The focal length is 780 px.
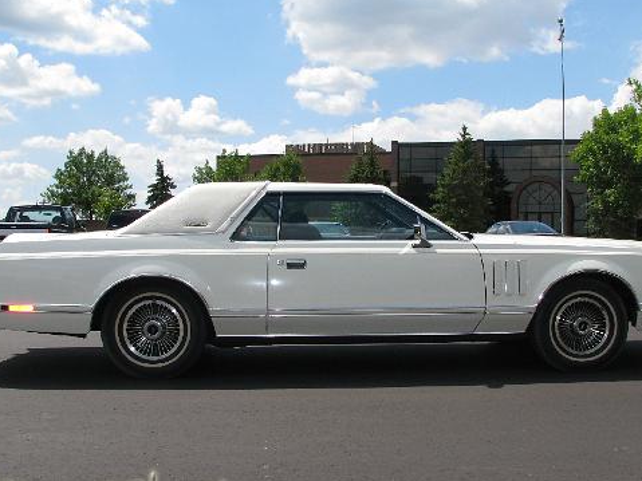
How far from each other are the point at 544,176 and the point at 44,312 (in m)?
71.4

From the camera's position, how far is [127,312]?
20.6 feet

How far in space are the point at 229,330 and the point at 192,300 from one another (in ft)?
1.25

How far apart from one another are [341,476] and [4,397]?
9.92ft

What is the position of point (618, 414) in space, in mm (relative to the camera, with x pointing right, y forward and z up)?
(1972, 5200, -1155)

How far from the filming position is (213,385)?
20.3 ft

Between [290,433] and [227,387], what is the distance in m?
1.42

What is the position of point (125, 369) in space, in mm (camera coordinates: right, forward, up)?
(-1567, 6296, -1030)

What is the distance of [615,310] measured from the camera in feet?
21.5

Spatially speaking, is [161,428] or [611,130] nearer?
[161,428]

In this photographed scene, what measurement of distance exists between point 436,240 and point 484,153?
72881 millimetres

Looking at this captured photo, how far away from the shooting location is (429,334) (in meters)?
6.34

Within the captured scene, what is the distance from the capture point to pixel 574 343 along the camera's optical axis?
657cm

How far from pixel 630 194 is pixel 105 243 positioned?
5500 centimetres

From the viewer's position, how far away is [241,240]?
638 centimetres

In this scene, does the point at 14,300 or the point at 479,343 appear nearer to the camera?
the point at 14,300

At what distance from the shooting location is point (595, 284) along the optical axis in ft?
21.4

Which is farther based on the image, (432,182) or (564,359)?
(432,182)

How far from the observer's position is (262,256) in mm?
6274

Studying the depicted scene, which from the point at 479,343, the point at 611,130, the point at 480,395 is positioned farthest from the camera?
the point at 611,130

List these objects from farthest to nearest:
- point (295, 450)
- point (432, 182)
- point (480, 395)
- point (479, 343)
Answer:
point (432, 182) → point (479, 343) → point (480, 395) → point (295, 450)

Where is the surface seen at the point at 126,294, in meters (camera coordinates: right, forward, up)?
(-1.55, 6.26, -0.43)

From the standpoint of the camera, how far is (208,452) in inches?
173
